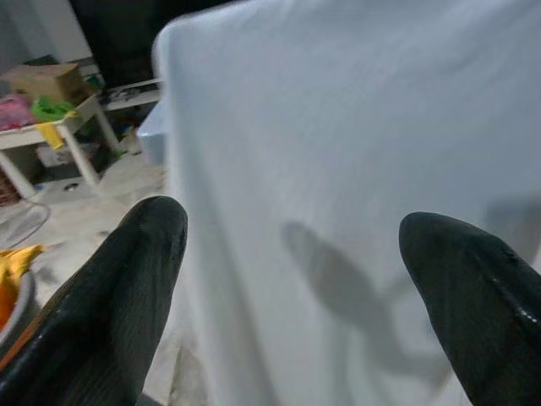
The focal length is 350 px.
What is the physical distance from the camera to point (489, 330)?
6.7 cm

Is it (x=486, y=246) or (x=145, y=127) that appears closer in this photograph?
(x=486, y=246)

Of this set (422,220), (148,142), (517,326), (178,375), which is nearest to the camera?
(517,326)

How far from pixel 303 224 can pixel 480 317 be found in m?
0.125

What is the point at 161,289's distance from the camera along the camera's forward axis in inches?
3.09

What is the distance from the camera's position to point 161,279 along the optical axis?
7.8 centimetres

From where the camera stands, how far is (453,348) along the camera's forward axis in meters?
0.078

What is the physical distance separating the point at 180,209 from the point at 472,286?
0.074 m

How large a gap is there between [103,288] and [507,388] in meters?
0.077

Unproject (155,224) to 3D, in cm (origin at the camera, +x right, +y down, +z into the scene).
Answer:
(-2.7, 0.6, 8.1)

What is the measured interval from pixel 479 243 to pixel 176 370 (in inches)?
42.74

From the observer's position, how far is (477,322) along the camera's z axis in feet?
0.228

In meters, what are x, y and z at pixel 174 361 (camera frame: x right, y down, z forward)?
(-0.287, 0.475, 1.012)

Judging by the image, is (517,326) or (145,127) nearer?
(517,326)

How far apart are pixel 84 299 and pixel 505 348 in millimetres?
77

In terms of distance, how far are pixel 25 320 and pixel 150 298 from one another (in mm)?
524

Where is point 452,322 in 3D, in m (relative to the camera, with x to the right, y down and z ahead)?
(0.042, 0.028, 0.078)

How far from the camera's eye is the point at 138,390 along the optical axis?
0.071 m

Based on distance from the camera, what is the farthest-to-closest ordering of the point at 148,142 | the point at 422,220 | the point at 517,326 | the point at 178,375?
1. the point at 178,375
2. the point at 148,142
3. the point at 422,220
4. the point at 517,326

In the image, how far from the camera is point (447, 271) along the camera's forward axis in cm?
8.0

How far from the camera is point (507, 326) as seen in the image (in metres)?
0.062

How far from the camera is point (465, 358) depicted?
74 millimetres
